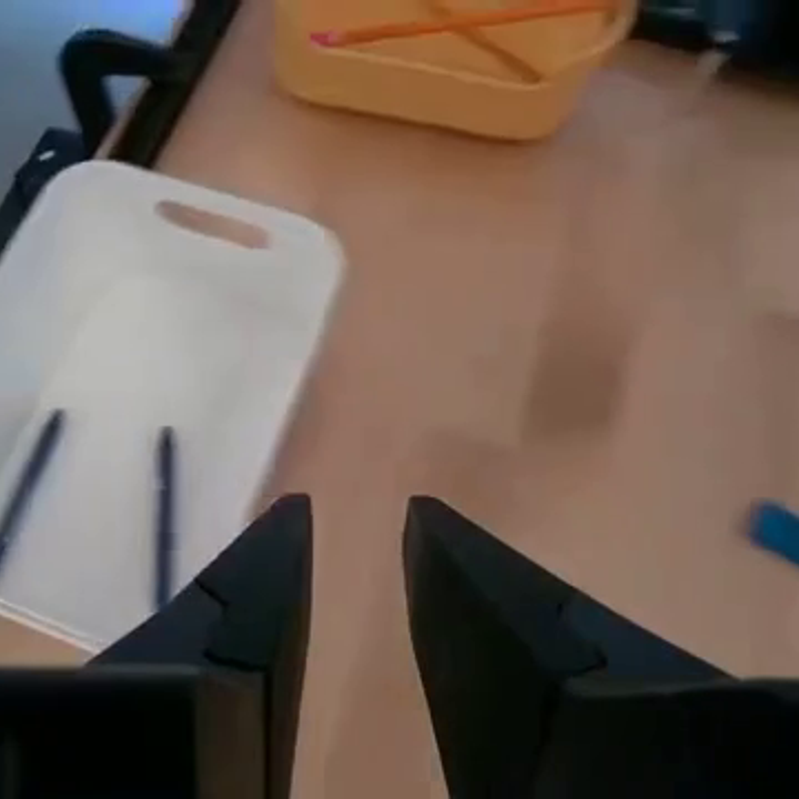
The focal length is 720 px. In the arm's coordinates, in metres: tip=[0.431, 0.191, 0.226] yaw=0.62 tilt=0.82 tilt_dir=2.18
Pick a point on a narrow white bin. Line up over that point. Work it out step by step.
Narrow white bin: pixel (112, 422)
Going straight down, the gripper lands at: (317, 685)
Error right in the picture ≈ -0.101 m
Error up in the picture ≈ 0.122 m
Picture right, in the arm's axes = (cos(yaw), sin(yaw)) = (cos(0.62), sin(0.62)) = (0.814, 0.581)
Picture up, in the arm's axes = (-sin(yaw), cos(yaw)) = (-0.581, 0.814)
Move = error right × picture right + error up × picture up = -0.101 × (0.814, 0.581) + 0.122 × (-0.581, 0.814) = (-0.153, 0.041) m
Target = tip + move = (0.431, 0.191) + (-0.153, 0.041) = (0.278, 0.232) m
Distance to move = √((-0.153)² + 0.041²) = 0.158 m
Lined up before the move (within 0.02 m)? 0.158 ≥ 0.02, so no
